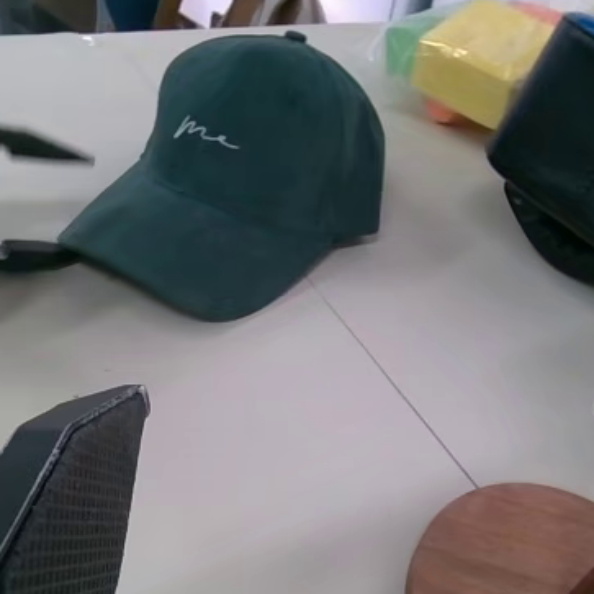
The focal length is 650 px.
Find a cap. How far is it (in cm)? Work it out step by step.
Location: (257, 177)
Opposite edges: (156, 123), (343, 243)
Size in the image = √((343 − 156)² + (243 − 123)²) = 222 px
Real size ≈ 15.5 cm
Depth = focal length × real size / size in the image = 650 × 15.5 / 222 = 45.4 cm
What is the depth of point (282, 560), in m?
0.30
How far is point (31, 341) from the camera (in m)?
0.36
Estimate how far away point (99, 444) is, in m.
0.08
